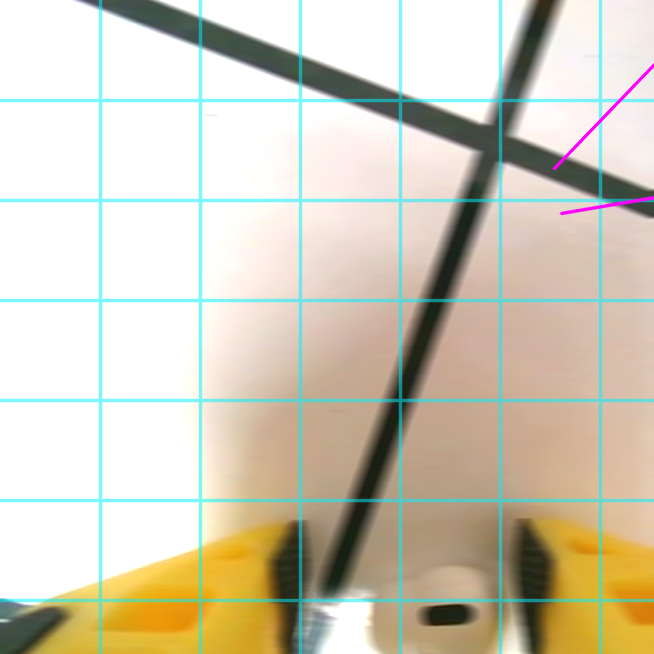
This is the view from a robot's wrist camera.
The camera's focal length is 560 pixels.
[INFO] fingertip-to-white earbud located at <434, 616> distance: 1.1 cm.
